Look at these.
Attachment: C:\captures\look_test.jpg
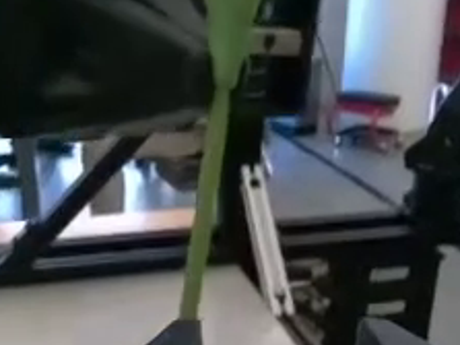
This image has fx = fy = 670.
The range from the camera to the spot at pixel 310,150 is 4.523 meters.
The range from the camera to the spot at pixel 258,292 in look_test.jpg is 0.633 meters.
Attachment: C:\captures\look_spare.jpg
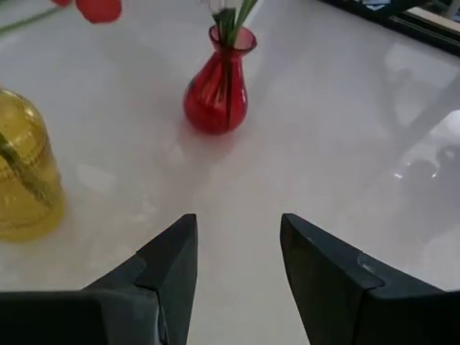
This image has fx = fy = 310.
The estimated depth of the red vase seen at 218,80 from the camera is 0.299 meters.
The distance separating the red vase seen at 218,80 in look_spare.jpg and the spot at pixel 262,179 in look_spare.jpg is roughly 0.107 meters.
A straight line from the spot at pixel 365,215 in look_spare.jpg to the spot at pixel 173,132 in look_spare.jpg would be 0.218 meters long.
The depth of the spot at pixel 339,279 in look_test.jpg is 0.732 meters.
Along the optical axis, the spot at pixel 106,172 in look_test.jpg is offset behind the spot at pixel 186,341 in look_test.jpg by 0.538 meters.
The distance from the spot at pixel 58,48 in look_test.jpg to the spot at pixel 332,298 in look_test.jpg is 0.590 meters.
